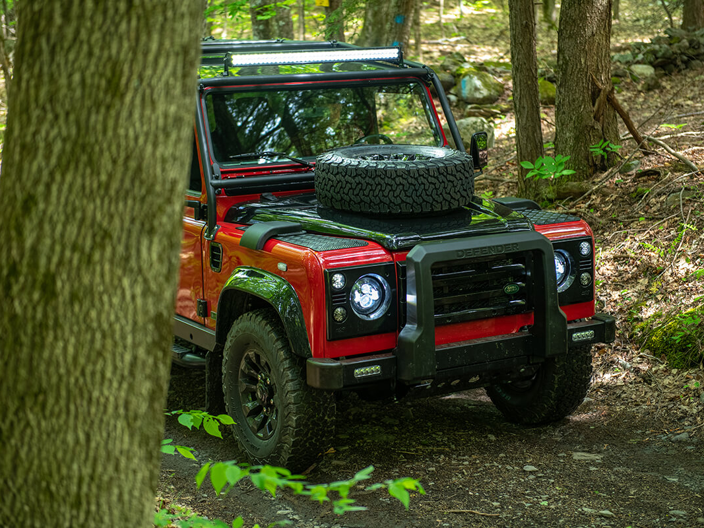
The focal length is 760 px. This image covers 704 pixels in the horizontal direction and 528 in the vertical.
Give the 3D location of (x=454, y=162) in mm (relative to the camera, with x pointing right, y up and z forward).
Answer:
(574, 565, 4269)

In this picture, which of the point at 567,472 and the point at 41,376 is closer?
the point at 41,376

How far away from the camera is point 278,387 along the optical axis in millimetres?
3972

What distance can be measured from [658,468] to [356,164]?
234 centimetres

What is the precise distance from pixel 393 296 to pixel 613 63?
12064mm

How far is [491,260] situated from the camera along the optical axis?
13.4 feet

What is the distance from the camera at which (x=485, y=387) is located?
535 centimetres

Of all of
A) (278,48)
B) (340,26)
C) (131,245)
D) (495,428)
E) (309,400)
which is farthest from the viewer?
(340,26)

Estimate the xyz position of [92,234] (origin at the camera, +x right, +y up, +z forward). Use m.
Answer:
(-0.64, 0.07, 1.88)

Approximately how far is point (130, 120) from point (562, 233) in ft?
10.0

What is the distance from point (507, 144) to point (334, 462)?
26.6ft

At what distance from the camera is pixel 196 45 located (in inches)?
77.2

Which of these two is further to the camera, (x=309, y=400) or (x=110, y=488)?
(x=309, y=400)

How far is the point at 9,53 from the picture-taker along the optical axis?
60.1 feet

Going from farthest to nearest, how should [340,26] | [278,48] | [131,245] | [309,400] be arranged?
[340,26]
[278,48]
[309,400]
[131,245]

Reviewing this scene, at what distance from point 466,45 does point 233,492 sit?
1568cm

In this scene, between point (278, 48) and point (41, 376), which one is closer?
point (41, 376)

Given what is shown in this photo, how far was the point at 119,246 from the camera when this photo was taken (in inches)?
75.1

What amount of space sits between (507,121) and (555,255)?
8.76 metres

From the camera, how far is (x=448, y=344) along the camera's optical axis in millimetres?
3982

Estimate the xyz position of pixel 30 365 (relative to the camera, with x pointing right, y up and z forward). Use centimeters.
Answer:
(-81, -26, 192)

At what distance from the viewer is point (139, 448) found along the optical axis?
2.07 metres

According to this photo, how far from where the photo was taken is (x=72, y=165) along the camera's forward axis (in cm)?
185
